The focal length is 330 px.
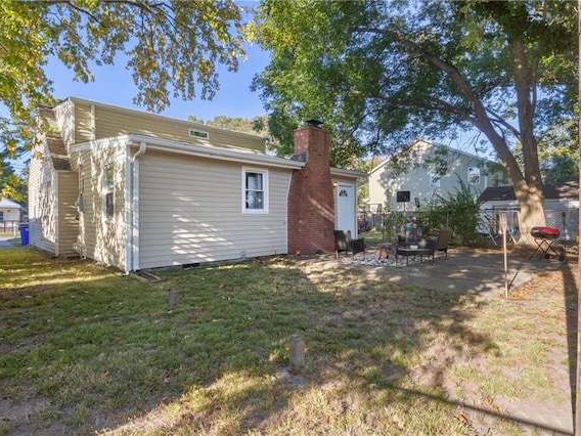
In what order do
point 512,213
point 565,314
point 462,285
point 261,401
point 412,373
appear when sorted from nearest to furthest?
point 261,401, point 412,373, point 565,314, point 462,285, point 512,213

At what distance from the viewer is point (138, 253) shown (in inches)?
287

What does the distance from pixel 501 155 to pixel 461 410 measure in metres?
12.6

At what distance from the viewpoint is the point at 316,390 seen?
2804mm

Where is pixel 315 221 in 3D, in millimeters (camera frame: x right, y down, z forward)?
(788, 115, 10640)

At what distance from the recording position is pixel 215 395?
2662mm

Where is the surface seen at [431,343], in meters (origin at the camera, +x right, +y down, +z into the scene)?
(1.59, 1.43, 3.83)

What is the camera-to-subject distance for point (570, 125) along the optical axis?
16293 millimetres

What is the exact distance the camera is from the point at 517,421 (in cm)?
250

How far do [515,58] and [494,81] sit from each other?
2.14m

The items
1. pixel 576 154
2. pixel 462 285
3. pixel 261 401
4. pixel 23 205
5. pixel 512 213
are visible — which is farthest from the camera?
pixel 23 205

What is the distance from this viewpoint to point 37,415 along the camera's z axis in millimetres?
2382

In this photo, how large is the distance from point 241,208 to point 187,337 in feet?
18.9

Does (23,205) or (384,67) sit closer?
(384,67)

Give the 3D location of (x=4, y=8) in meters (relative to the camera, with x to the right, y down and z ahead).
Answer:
(-5.09, -3.72, 5.64)

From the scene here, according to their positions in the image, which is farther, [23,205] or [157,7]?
[23,205]

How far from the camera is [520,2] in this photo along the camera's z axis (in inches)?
257

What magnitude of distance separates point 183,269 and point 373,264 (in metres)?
4.86

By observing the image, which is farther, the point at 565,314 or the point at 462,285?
the point at 462,285

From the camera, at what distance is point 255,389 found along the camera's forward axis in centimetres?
278

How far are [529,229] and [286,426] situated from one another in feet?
44.6

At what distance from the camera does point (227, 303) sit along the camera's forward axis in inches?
204

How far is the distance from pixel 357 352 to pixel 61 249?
10.5 metres
